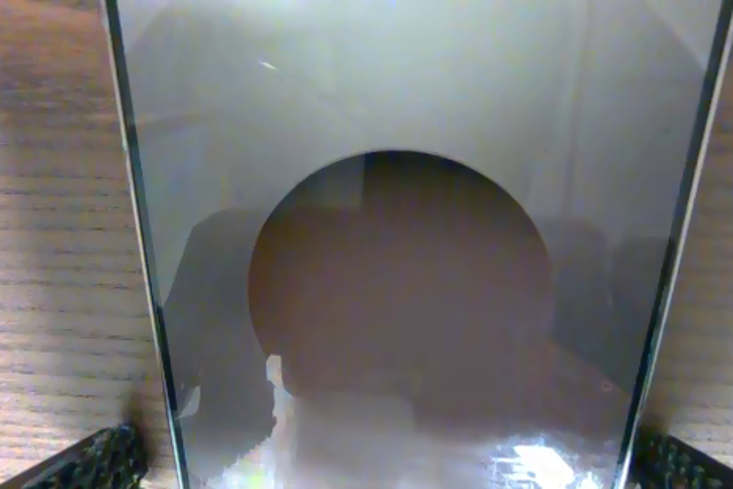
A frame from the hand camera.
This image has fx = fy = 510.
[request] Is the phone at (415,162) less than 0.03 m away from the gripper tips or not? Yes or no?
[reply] No.
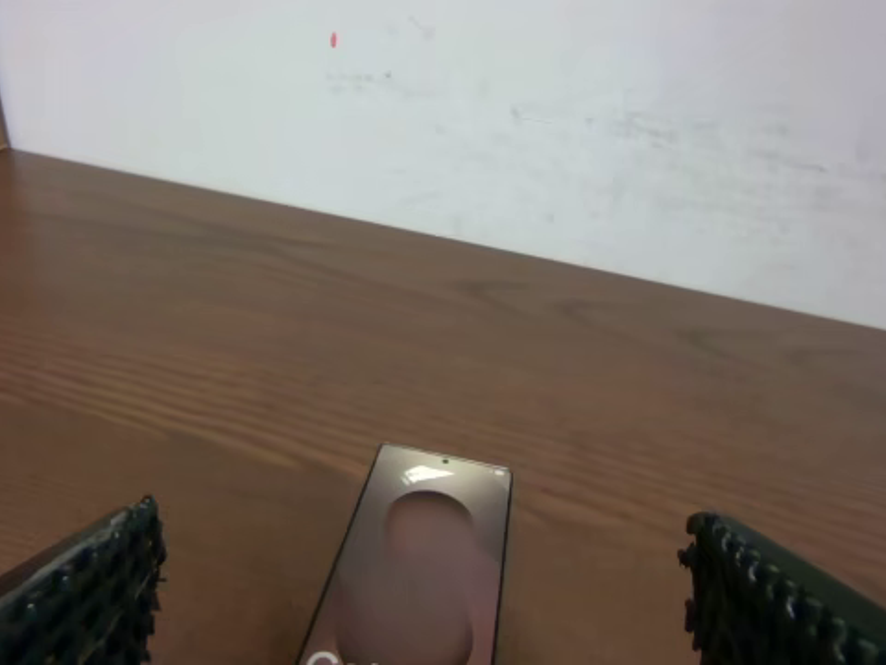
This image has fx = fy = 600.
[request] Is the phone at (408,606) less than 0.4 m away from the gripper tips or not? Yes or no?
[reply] Yes.
